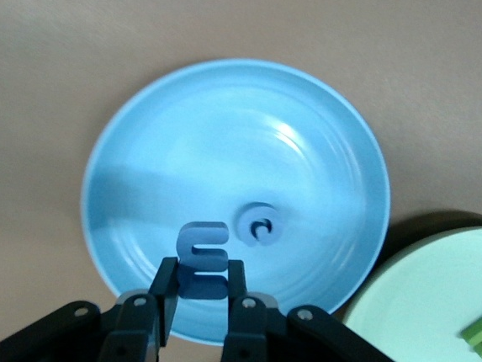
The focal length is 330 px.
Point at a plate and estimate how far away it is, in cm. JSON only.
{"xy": [171, 161], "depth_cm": 21.1}
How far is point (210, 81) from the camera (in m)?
0.19
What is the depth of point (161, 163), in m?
0.21
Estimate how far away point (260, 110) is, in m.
0.20
